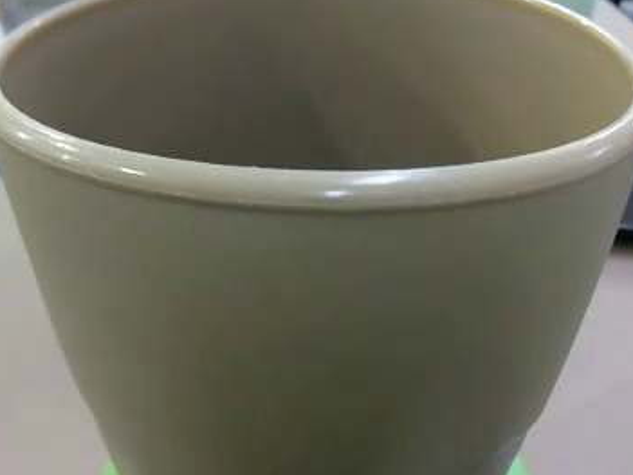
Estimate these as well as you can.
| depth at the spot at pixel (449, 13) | 4.1 inches |
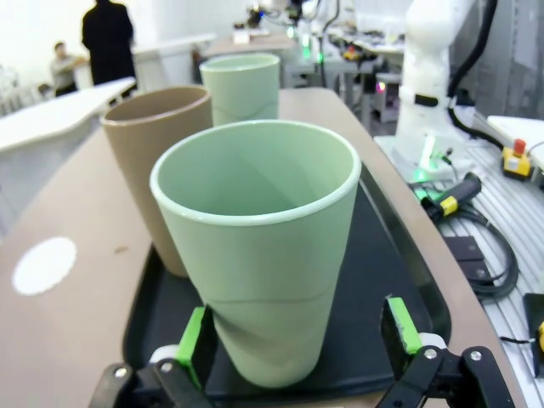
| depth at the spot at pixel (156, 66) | 126.6 inches |
